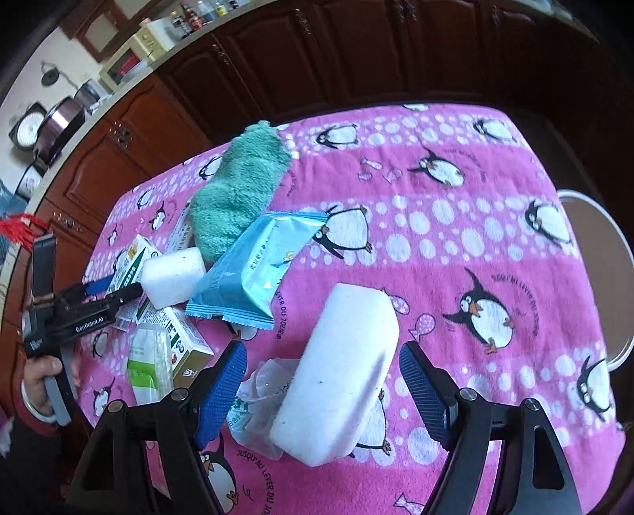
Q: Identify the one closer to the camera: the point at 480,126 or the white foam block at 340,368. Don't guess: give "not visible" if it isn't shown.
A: The white foam block at 340,368
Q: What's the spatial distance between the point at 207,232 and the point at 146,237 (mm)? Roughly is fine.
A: Around 213mm
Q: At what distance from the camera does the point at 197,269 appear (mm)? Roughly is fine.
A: Around 187mm
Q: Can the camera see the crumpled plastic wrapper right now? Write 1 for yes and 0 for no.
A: 1
